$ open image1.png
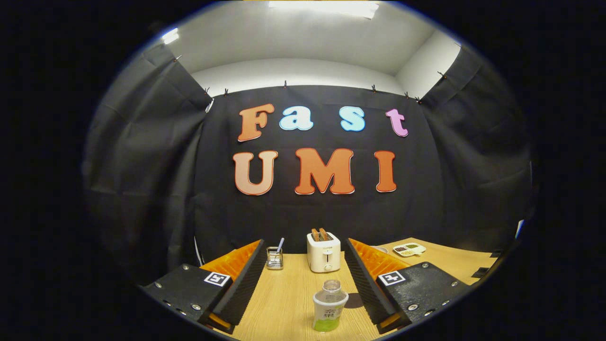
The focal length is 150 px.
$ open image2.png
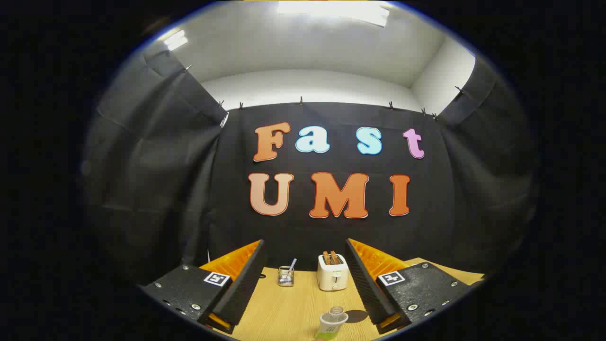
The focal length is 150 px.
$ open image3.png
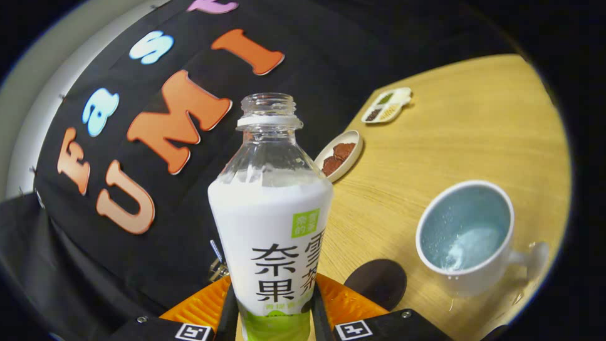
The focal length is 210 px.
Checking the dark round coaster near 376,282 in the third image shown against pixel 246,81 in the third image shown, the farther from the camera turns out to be pixel 246,81 in the third image shown.
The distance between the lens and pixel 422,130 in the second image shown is 102 centimetres.
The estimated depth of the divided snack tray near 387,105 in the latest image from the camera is 52 centimetres.
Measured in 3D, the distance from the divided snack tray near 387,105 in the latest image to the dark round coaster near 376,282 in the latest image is 50 centimetres.
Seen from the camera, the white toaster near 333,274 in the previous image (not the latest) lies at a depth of 47 centimetres.
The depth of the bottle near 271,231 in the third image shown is 8 centimetres.
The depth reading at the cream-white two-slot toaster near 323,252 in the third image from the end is 48 centimetres.
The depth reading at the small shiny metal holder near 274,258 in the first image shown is 51 centimetres.
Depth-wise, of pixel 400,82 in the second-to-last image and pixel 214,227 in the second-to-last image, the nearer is pixel 214,227 in the second-to-last image.
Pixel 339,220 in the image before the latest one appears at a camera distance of 80 centimetres.
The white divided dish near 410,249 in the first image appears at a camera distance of 55 centimetres.
